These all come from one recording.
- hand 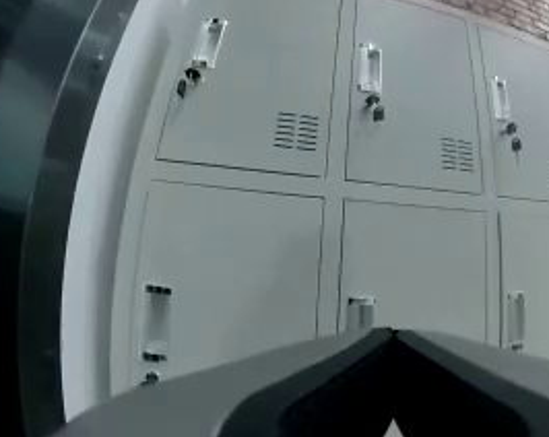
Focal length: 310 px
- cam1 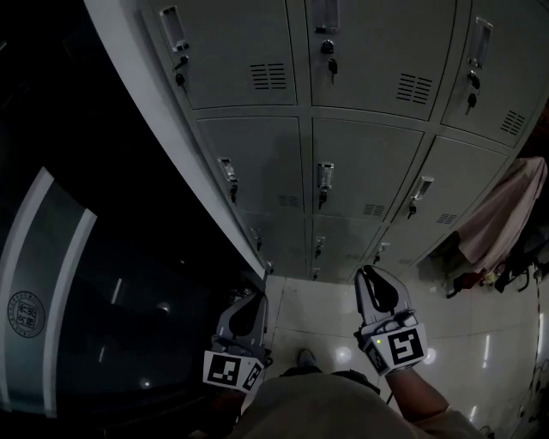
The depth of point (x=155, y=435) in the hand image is 60 millimetres.
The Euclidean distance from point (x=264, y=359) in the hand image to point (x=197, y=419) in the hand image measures 29 millimetres.
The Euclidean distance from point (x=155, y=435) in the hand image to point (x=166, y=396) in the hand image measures 14 millimetres.
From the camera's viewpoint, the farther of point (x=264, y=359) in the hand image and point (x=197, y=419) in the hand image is point (x=264, y=359) in the hand image.
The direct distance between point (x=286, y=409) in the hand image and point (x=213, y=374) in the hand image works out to 25 millimetres.
